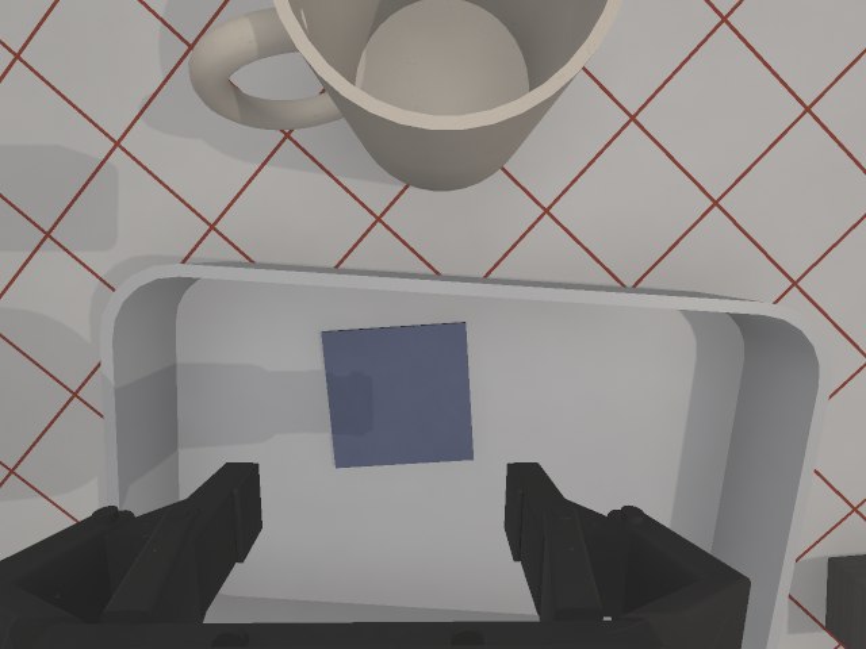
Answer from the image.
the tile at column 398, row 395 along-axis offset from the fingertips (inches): 3.3
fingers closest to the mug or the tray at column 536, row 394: tray
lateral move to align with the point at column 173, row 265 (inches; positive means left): 3.0
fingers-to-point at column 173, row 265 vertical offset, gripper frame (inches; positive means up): 2.4
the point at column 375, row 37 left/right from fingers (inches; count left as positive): 0.3
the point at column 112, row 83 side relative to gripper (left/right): left
